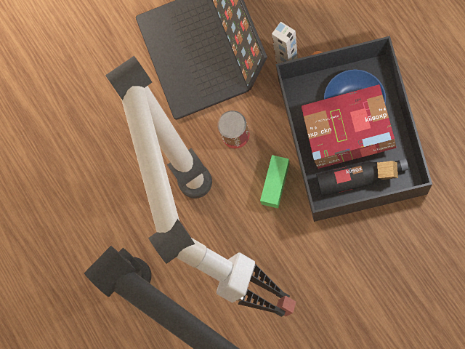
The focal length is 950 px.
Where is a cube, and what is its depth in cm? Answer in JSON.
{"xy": [387, 170], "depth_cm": 237.2}
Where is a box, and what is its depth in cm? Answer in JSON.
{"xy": [348, 126], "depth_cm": 238.0}
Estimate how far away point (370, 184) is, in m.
2.42
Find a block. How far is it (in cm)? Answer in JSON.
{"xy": [275, 181], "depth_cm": 243.9}
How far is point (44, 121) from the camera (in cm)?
258.9
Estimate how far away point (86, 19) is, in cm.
264.6
